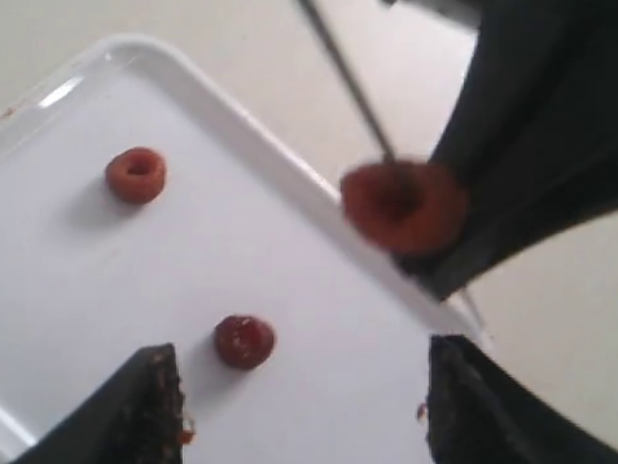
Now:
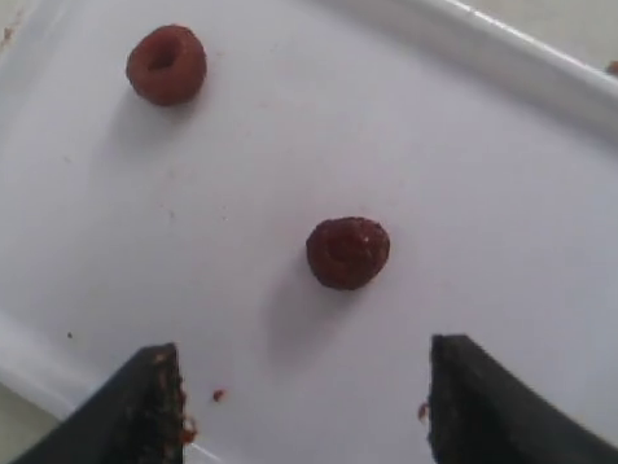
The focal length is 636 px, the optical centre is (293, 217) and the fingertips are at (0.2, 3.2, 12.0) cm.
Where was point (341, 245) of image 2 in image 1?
[247, 332]
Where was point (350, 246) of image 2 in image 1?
[253, 335]
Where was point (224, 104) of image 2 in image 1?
[168, 213]
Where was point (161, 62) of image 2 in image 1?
[137, 170]
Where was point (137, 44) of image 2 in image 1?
[122, 152]
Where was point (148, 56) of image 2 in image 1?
[130, 163]
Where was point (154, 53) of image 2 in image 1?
[134, 163]
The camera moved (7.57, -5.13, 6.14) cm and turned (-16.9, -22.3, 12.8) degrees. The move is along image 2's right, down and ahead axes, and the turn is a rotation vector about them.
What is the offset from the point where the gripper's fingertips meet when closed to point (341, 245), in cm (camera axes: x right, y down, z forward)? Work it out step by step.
In image 1: (247, 332)
Lens distortion: small
With the camera's turn undone = (247, 332) rotated by (16.9, 22.3, -12.8) degrees = (507, 122)
Shift in x = 507 - 341 = 166 px
Pixels from centre = 507 - 293 = 214 px
Depth = (focal length * move right - pixels from centre * move ahead) / shift = (636 * 7.57 - 214 * 6.14) / 166 = (4814.52 - 1313.96) / 166 = 3500.56 / 166 = 21.1 cm
Right of the camera = (x - centre x) * depth / focal length = (341 - 293) * 21.1 / 636 = 1.6 cm
Down from the camera = (y - centre y) * depth / focal length = (245 - 217) * 21.1 / 636 = 0.9 cm
From the fingertips = (right, down, depth) - fingertips = (1.6, 0.9, 21.1) - (0.2, 3.2, 12.0) = (1.4, -2.3, 9.1) cm
Between the fingers? no
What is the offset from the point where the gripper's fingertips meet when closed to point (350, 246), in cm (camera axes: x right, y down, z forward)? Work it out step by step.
In image 1: (253, 335)
Lens distortion: small
With the camera's turn undone = (253, 335) rotated by (16.9, 22.3, -12.8) degrees = (514, 123)
Shift in x = 514 - 350 = 164 px
Pixels from centre = 514 - 293 = 221 px
Depth = (focal length * move right - pixels from centre * move ahead) / shift = (636 * 7.57 - 221 * 6.14) / 164 = (4814.52 - 1356.94) / 164 = 3457.58 / 164 = 21.1 cm
Right of the camera = (x - centre x) * depth / focal length = (350 - 293) * 21.1 / 636 = 1.9 cm
Down from the camera = (y - centre y) * depth / focal length = (246 - 217) * 21.1 / 636 = 1.0 cm
From the fingertips = (right, down, depth) - fingertips = (1.9, 1.0, 21.1) - (0.2, 3.2, 12.0) = (1.7, -2.2, 9.1) cm
Between the fingers? no
